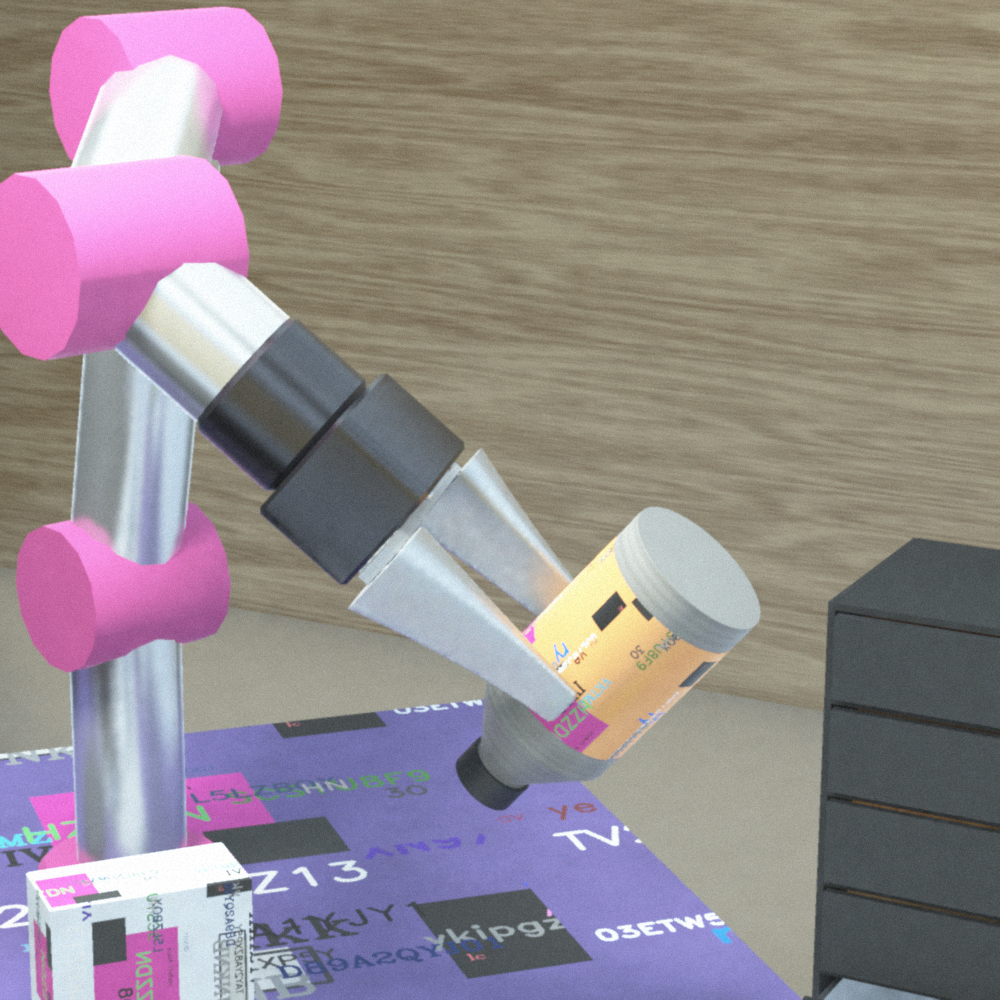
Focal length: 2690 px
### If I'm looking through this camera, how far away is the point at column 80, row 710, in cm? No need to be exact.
138cm

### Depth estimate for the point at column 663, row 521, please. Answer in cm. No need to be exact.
110cm

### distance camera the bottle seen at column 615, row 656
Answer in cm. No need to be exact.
107cm

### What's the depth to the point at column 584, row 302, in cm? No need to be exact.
428cm

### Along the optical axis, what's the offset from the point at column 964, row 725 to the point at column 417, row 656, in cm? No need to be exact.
156cm

